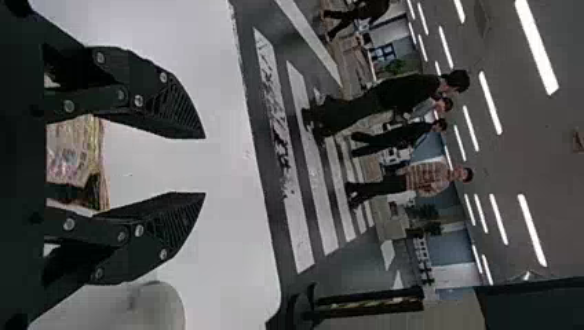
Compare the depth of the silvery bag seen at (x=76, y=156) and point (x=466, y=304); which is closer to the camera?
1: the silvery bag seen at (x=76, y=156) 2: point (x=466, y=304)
1
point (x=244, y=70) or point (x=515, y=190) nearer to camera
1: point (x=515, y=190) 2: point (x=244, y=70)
2
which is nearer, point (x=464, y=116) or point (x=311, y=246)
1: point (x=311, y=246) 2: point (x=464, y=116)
1
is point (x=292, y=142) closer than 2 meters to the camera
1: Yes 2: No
2
